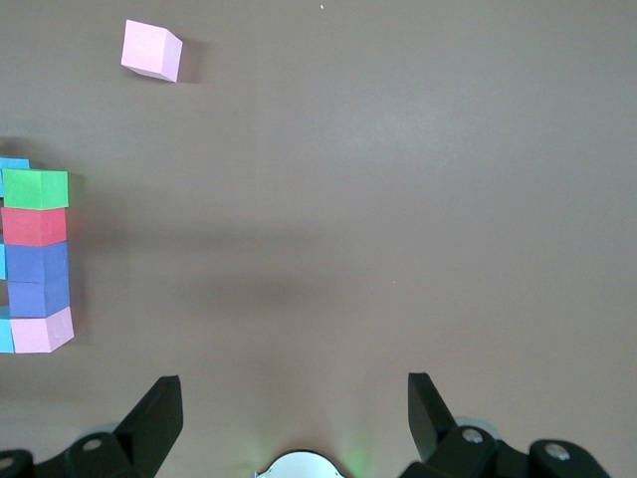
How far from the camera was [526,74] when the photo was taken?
595 mm

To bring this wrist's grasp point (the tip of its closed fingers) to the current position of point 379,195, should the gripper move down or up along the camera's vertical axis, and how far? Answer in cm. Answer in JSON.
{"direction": "up", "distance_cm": 13.4}

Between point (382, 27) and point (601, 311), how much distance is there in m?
0.600

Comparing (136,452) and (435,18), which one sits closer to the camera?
(136,452)

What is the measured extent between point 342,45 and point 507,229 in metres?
0.400

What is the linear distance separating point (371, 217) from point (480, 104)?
0.247 m

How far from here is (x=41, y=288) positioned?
622 mm

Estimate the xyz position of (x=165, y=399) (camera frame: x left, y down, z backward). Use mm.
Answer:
(54, 56, -133)

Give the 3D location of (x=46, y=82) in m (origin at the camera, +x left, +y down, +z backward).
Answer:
(0.446, -0.258, -0.620)

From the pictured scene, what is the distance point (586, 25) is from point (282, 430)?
33.30 inches

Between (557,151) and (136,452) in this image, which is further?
(557,151)

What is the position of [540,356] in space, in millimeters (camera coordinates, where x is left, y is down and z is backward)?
(-390, 204, -677)

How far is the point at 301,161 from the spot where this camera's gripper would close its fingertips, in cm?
50.4

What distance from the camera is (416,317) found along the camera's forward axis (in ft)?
2.204

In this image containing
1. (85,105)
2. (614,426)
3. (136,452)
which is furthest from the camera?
(614,426)

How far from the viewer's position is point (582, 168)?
617 mm

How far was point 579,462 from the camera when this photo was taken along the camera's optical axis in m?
0.091

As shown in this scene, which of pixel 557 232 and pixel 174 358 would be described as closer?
pixel 557 232

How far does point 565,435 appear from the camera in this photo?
0.703m

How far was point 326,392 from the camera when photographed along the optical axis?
70.3 cm

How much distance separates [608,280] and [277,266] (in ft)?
1.853

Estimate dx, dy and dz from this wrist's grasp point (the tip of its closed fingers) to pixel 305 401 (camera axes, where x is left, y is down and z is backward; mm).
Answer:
(18, 237, -545)

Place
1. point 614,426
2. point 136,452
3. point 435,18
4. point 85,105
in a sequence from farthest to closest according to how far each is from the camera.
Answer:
1. point 614,426
2. point 85,105
3. point 435,18
4. point 136,452

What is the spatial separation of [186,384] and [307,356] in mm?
233

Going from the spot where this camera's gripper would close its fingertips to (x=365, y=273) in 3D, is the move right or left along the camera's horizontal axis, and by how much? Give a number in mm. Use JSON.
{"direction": "right", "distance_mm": 88}

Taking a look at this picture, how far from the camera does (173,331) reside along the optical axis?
0.692 meters

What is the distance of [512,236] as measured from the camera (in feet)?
2.102
